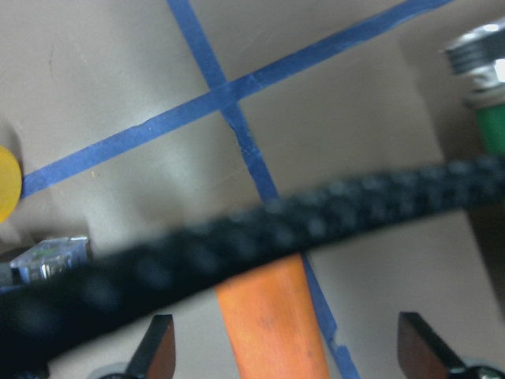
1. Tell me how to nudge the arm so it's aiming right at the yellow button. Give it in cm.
left 13.3, then up 6.7
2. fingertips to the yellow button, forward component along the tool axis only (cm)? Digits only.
2.6
